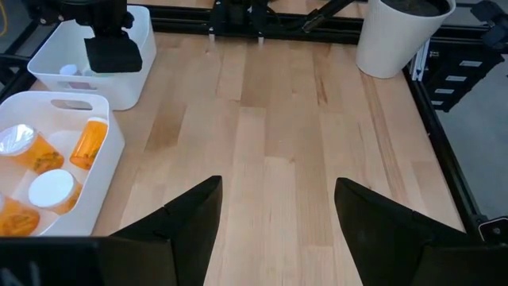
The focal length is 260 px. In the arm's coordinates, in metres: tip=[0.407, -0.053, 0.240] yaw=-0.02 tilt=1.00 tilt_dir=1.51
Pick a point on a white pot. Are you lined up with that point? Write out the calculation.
White pot: pixel (400, 36)
Where the gripper would land if lowered vertically: (253, 285)
Gap right in the image ~ 0.241 m
Gap up in the image ~ 0.359 m
Image right, in the arm's axes = (cos(yaw), sin(yaw)) = (cos(-0.02), sin(-0.02)) = (1.000, -0.020)
Image up, in the arm's axes = (-sin(yaw), cos(yaw)) = (0.020, 1.000)
Move = gap right * image right + gap up * image up = 0.241 * (1.000, -0.020) + 0.359 * (0.020, 1.000) = (0.248, 0.354) m
Target = tip + move = (0.407, -0.053) + (0.248, 0.354) = (0.655, 0.301) m
Length of the move = sqrt(0.248**2 + 0.354**2) = 0.432 m
Lined up (within 0.02 m)? 0.432 >= 0.02, so no
